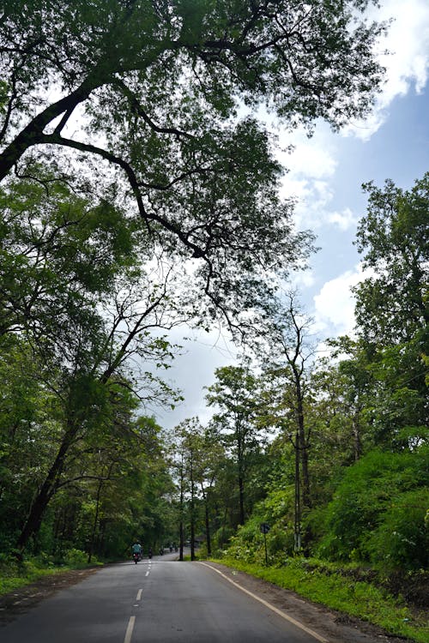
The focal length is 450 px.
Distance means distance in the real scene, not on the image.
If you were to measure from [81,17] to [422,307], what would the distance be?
2037cm

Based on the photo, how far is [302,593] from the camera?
11383 millimetres

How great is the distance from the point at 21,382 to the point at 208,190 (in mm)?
9398

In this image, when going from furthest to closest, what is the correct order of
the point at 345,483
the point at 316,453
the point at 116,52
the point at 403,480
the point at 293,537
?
the point at 316,453 → the point at 293,537 → the point at 345,483 → the point at 403,480 → the point at 116,52

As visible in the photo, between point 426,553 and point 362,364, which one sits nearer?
point 426,553

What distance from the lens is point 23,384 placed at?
13906mm

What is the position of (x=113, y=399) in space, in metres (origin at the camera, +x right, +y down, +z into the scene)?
(-2.02, 1.58, 8.96)

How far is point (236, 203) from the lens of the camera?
770 cm

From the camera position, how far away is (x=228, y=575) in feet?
57.4

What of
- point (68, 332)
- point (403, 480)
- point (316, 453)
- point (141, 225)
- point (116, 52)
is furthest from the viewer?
point (316, 453)

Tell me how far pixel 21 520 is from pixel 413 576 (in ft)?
68.7

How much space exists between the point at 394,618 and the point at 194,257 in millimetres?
7349

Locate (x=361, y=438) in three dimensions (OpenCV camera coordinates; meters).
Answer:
(7.20, 5.73, 21.83)

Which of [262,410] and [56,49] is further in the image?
[262,410]

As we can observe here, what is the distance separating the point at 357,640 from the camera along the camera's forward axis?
662 cm

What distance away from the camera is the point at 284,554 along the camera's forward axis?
17.6m

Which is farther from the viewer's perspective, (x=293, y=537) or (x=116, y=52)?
(x=293, y=537)

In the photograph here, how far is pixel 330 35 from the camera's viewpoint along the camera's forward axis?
24.4 feet

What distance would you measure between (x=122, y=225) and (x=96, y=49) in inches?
120

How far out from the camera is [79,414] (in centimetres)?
696

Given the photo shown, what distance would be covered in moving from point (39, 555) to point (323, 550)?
15899 millimetres

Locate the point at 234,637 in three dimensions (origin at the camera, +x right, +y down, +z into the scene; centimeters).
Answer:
(30, 478, 674)

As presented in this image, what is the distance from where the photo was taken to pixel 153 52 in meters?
6.30
